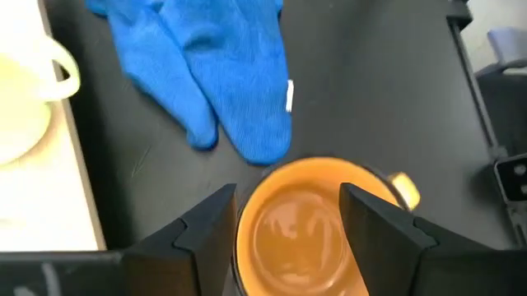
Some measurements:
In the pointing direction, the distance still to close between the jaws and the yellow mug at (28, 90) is 0.10 m.
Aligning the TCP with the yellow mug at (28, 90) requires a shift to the left.
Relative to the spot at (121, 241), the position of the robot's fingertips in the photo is higher.
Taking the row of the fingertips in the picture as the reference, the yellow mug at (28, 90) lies above it.
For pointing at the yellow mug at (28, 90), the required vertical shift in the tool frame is up.
